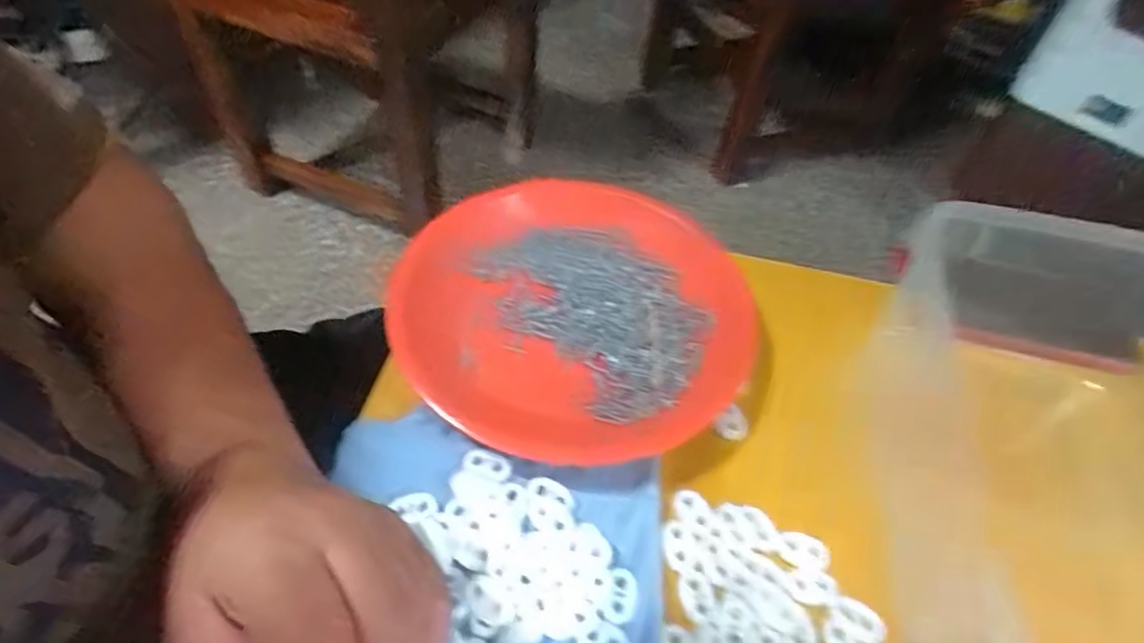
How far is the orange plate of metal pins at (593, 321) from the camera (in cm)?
33.9
